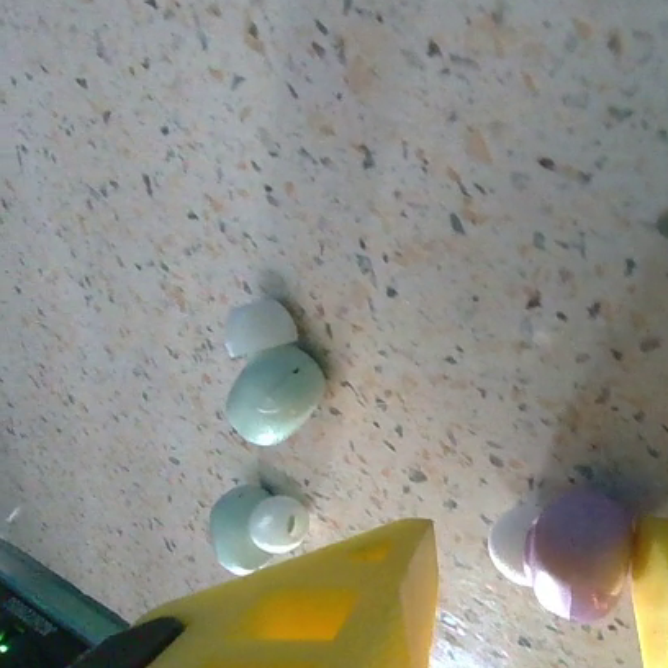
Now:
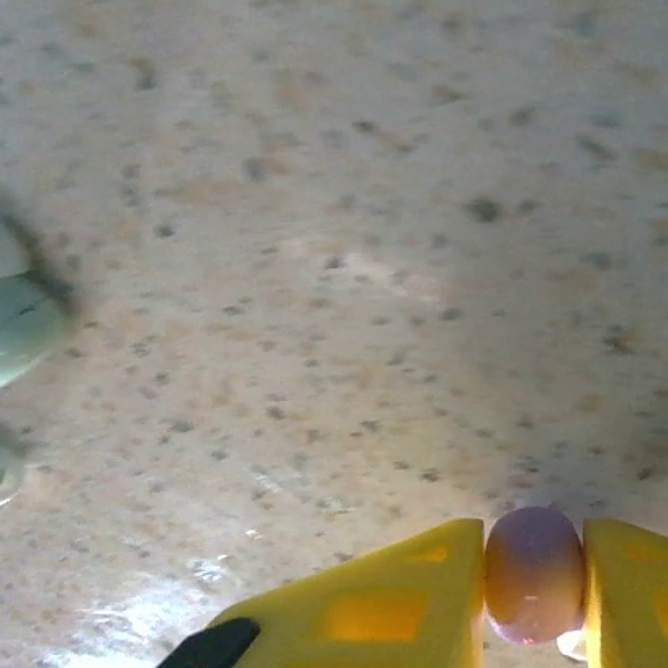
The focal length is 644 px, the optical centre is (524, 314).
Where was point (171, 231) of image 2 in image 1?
[396, 291]
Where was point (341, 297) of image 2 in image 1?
[543, 336]
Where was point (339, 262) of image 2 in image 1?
[538, 302]
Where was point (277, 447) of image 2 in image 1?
[501, 495]
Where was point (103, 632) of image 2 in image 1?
out of view
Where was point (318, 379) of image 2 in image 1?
[530, 423]
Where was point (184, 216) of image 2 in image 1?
[405, 276]
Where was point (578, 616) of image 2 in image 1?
moved
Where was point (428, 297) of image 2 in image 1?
[627, 327]
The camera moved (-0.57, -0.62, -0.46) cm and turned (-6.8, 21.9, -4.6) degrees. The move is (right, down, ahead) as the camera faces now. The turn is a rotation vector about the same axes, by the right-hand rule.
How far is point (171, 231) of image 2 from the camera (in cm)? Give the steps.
In image 1: (396, 291)
Lens distortion: small
Corrected for the turn = (396, 291) rotated by (6.8, -21.9, 4.6) degrees = (106, 179)
Shift in x = 106 - 171 = -65 px
Pixels from centre = 106 - 524 = -418 px
Depth = (focal length * move right - pixels from centre * move ahead) / shift = (644 * (-0.57) - (-418) * (-0.46)) / (-65) = (-367.08 - 192.28) / (-65) = -559.36 / (-65) = 8.6 cm
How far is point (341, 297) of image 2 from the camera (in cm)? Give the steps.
In image 1: (543, 336)
Lens distortion: small
Corrected for the turn = (543, 336) rotated by (6.8, -21.9, 4.6) degrees = (288, 249)
Shift in x = 288 - 341 = -53 px
Pixels from centre = 288 - 524 = -236 px
Depth = (focal length * move right - pixels from centre * move ahead) / shift = (644 * (-0.57) - (-236) * (-0.46)) / (-53) = (-367.08 - 108.56) / (-53) = -475.64 / (-53) = 9.0 cm
